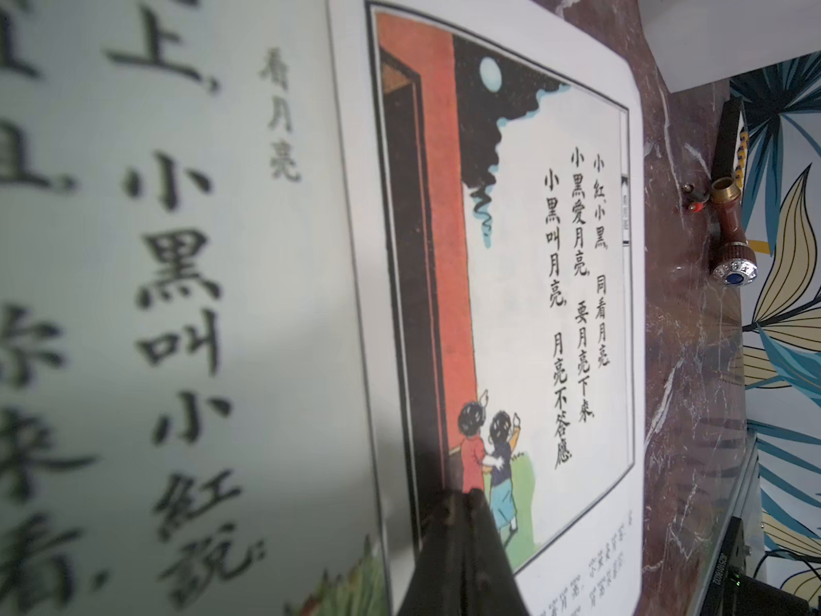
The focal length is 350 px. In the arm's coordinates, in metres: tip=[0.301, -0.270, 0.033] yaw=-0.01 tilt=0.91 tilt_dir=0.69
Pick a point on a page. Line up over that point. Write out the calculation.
Page: pixel (489, 106)
Spot straight below the gripper: (459, 501)
Error right in the picture ≈ 0.011 m
Error up in the picture ≈ 0.110 m
Picture right, in the arm's axes = (cos(yaw), sin(yaw)) = (cos(-0.01), sin(-0.01)) = (1.000, -0.010)
Picture up, in the arm's axes = (-sin(yaw), cos(yaw)) = (0.010, 1.000)
Move = error right · picture right + error up · picture up = 0.011 · (1.000, -0.010) + 0.110 · (0.010, 1.000) = (0.012, 0.110) m
Goal = tip + move = (0.301, -0.270) + (0.012, 0.110) = (0.313, -0.160) m
Length of the move = √(0.012² + 0.110²) = 0.111 m
Already lined up (within 0.02 m)? 0.111 ≥ 0.02, so no
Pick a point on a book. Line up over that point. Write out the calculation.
Book: pixel (308, 249)
Spot straight below the gripper: (459, 501)
Error right in the picture ≈ -0.042 m
Error up in the picture ≈ 0.060 m
Picture right, in the arm's axes = (cos(yaw), sin(yaw)) = (cos(-0.01), sin(-0.01)) = (1.000, -0.010)
Picture up, in the arm's axes = (-sin(yaw), cos(yaw)) = (0.010, 1.000)
Move = error right · picture right + error up · picture up = -0.042 · (1.000, -0.010) + 0.060 · (0.010, 1.000) = (-0.041, 0.060) m
Goal = tip + move = (0.301, -0.270) + (-0.041, 0.060) = (0.260, -0.210) m
Length of the move = √((-0.041)² + 0.060²) = 0.073 m
Already lined up (within 0.02 m)? 0.073 ≥ 0.02, so no
